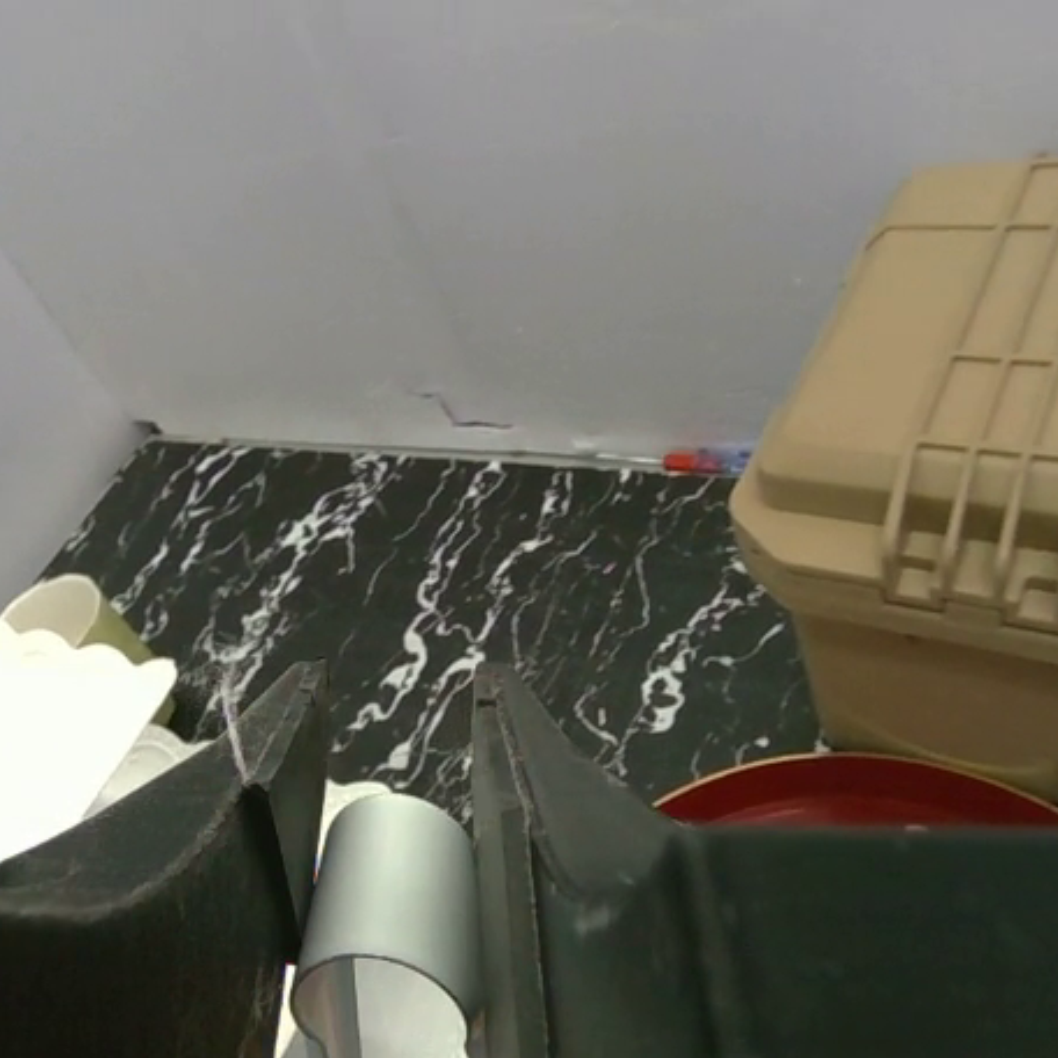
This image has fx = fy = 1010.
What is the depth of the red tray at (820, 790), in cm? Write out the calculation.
True size: about 15.0 cm
Edges: (678, 790), (1015, 790)
Size in pixels = 1015 - 678 = 337 px
Distance = focal length * true size / size in pixels = 1010 * 15.0 / 337 = 45.0 cm
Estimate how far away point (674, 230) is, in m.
0.595
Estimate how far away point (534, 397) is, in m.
0.747
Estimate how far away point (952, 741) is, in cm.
44.8
